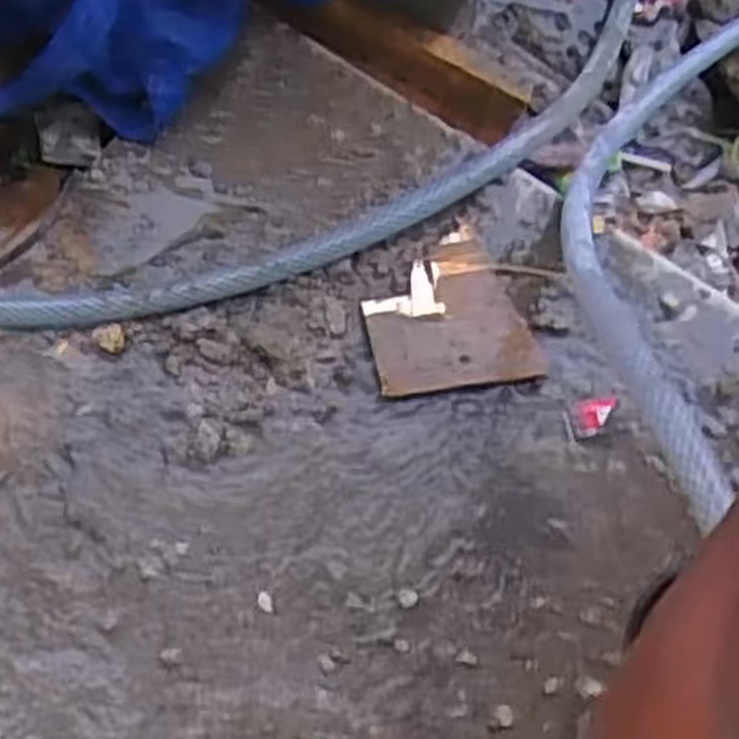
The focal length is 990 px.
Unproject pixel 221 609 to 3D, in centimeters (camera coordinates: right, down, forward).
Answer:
(-8.7, 14.0, 58.1)

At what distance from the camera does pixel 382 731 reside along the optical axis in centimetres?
57.8

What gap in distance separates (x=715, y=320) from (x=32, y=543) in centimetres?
46.6

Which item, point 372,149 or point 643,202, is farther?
point 643,202

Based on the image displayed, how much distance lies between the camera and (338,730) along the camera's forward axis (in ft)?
1.885

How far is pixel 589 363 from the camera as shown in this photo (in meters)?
0.664

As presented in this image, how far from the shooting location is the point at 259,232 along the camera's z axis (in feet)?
2.124

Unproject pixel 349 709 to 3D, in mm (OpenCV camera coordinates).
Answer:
(-13, 193, 579)

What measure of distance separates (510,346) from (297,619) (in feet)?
0.717

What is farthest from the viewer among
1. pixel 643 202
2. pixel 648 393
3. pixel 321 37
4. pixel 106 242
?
pixel 643 202

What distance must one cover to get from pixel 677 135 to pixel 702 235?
98mm

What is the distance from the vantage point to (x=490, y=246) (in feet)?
2.217

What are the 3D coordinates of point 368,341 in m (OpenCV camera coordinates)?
(-0.001, -0.019, 0.634)

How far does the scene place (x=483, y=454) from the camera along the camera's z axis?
633mm

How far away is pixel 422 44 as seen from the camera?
73.8 centimetres

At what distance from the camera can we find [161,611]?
0.575 metres

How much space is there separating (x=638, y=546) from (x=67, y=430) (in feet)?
1.160

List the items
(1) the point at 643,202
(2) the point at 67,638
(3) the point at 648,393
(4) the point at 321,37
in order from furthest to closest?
(1) the point at 643,202
(4) the point at 321,37
(2) the point at 67,638
(3) the point at 648,393

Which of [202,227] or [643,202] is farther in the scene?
[643,202]

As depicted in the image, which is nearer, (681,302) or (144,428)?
(144,428)

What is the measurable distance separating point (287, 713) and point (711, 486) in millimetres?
277

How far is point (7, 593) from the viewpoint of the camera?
0.563 meters

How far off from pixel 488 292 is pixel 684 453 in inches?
9.45
